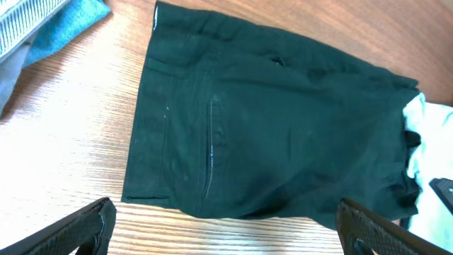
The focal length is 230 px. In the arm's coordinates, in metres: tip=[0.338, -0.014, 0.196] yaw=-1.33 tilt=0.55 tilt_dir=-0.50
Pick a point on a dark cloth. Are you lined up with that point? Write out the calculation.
Dark cloth: at (267, 138)
Going straight down, the gripper lands at: (164, 148)
Error right in the image: about 0.143 m
Error up in the image: about 0.006 m
Image right, in the arm's axes = (cos(yaw), sin(yaw)) = (cos(-1.33), sin(-1.33)) = (0.238, -0.971)
Image up, in the arm's axes = (-sin(yaw), cos(yaw)) = (0.971, 0.238)
Move = error right * image right + error up * image up = 0.143 * (0.238, -0.971) + 0.006 * (0.971, 0.238) = (0.040, -0.137) m
Target = tip + move = (0.338, -0.014) + (0.040, -0.137) = (0.378, -0.151) m
Length of the move = sqrt(0.040^2 + (-0.137)^2) = 0.143 m
Lined up (within 0.02 m)? 0.143 >= 0.02, so no
